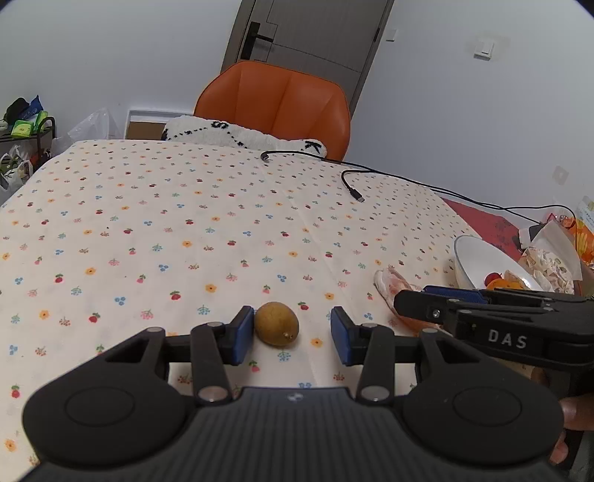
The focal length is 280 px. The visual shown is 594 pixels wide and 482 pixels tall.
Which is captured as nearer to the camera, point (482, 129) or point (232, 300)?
point (232, 300)

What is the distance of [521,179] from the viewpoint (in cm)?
70.5

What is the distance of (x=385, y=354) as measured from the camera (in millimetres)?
81

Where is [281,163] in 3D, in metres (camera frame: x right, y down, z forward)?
(-0.022, -0.132, 0.416)

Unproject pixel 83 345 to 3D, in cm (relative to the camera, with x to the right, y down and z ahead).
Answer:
(-11.8, 5.4, 11.3)

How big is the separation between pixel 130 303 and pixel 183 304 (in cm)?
3.6

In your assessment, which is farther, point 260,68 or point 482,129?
point 482,129

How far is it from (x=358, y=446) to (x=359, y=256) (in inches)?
9.02

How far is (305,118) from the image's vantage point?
785mm

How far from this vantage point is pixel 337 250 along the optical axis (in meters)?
0.263

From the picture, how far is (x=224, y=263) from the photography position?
20.4 cm

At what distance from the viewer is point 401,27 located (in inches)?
45.07

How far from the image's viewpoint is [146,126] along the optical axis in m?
1.227

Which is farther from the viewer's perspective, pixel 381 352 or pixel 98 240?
pixel 98 240

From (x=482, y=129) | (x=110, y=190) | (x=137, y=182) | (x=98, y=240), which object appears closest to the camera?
(x=98, y=240)

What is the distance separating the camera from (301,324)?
179 mm

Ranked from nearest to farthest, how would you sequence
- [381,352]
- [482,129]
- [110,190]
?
1. [381,352]
2. [110,190]
3. [482,129]

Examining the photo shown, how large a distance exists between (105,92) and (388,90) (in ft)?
5.230

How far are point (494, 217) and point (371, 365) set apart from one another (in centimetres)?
83.9

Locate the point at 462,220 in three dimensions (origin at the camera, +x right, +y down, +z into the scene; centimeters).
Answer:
(33.3, -5.6, 48.2)

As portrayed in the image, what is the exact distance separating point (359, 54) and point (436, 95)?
0.664 metres

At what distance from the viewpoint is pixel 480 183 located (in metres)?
0.870

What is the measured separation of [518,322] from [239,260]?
188 mm
